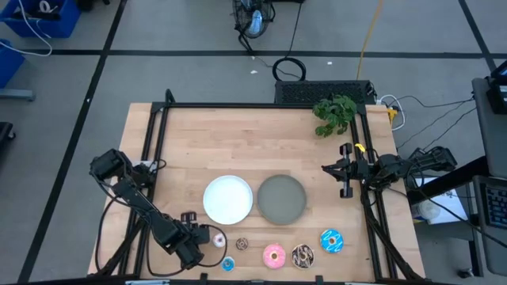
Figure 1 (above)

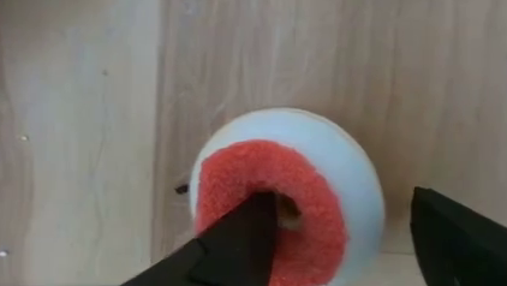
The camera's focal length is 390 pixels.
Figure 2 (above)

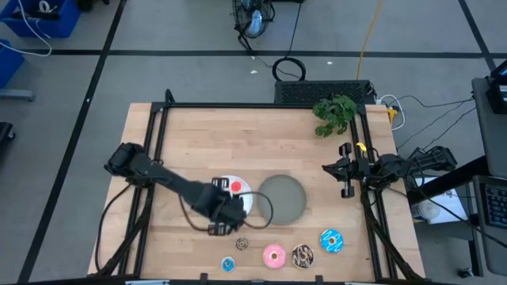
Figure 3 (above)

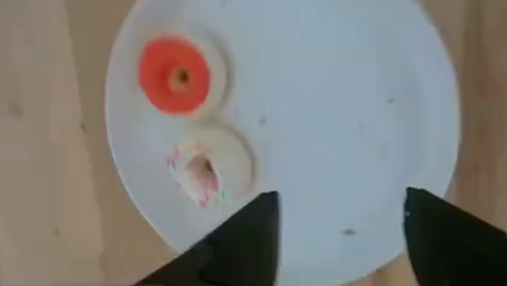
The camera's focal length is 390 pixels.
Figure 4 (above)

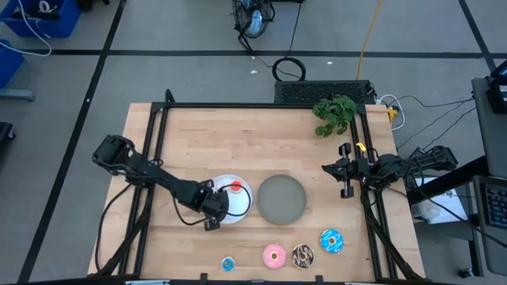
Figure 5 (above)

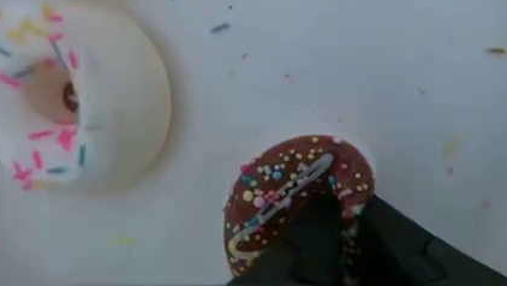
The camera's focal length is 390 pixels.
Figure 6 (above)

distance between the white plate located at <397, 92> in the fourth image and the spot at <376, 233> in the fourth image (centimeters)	8
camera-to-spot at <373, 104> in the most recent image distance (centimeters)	10
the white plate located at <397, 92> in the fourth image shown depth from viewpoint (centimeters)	20
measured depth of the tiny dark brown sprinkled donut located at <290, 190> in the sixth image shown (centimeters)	9
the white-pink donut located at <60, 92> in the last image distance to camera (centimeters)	10
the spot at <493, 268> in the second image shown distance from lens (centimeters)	6
